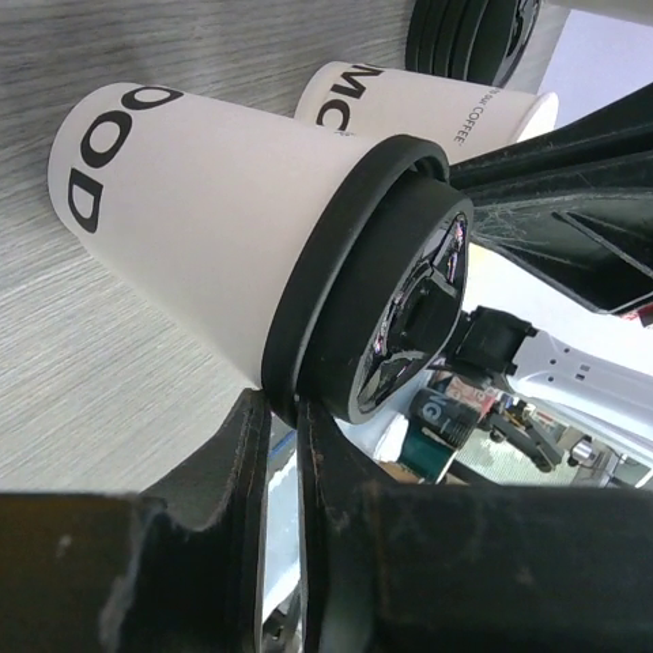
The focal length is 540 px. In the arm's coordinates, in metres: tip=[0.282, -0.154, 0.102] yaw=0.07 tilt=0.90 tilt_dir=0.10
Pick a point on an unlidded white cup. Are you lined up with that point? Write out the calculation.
Unlidded white cup: at (367, 101)
Spot straight below the gripper: (51, 245)
Gap right in the picture ≈ 0.153 m
Gap up in the picture ≈ 0.007 m
Picture right, in the arm's axes = (cos(yaw), sin(yaw)) = (cos(0.07), sin(0.07)) = (0.998, 0.070)
Picture up, in the arm's axes = (-sin(yaw), cos(yaw)) = (-0.070, 0.998)
Move = gap right * picture right + gap up * picture up = 0.153 * (0.998, 0.070) + 0.007 * (-0.070, 0.998) = (0.152, 0.018) m
Goal = tip + move = (0.282, -0.154) + (0.152, 0.018) = (0.434, -0.136) m
Distance to move = sqrt(0.152^2 + 0.018^2) = 0.153 m
Lined up (within 0.02 m)? 0.153 >= 0.02, so no
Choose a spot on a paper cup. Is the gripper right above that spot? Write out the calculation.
Paper cup: at (216, 204)
Spot straight below the gripper: (51, 245)
Gap right in the picture ≈ 0.016 m
Gap up in the picture ≈ 0.040 m
Picture right, in the arm's axes = (cos(yaw), sin(yaw)) = (cos(0.07), sin(0.07)) = (0.998, 0.070)
Picture up, in the arm's axes = (-sin(yaw), cos(yaw)) = (-0.070, 0.998)
Move = gap right * picture right + gap up * picture up = 0.016 * (0.998, 0.070) + 0.040 * (-0.070, 0.998) = (0.013, 0.041) m
Goal = tip + move = (0.282, -0.154) + (0.013, 0.041) = (0.295, -0.113) m
Distance to move = sqrt(0.013^2 + 0.041^2) = 0.043 m
Lined up (within 0.02 m)? 0.043 >= 0.02, so no
